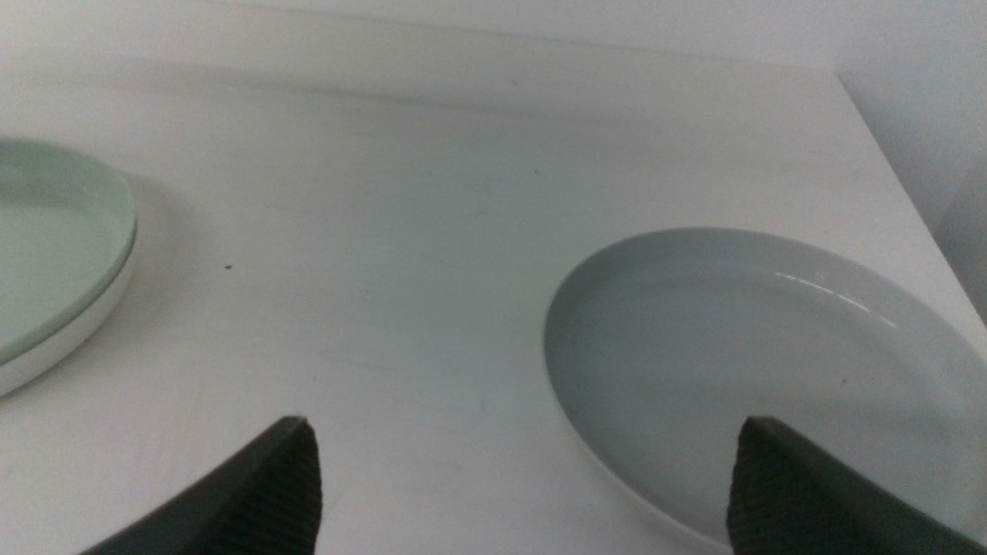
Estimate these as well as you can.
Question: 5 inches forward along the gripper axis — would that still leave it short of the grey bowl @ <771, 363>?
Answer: Yes

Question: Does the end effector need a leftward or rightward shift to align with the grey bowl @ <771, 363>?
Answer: Right

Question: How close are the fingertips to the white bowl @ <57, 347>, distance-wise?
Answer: 9.9 inches

